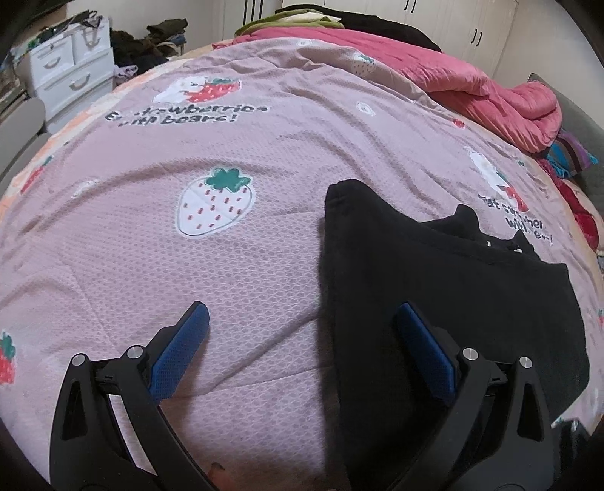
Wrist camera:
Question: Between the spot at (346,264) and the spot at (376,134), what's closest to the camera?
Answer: The spot at (346,264).

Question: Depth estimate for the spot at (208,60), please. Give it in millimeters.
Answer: ~372 mm.

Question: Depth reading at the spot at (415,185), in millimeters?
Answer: ~230 mm.

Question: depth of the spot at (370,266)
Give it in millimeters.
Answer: ~137 mm.

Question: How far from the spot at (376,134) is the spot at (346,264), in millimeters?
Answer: ~213 mm.

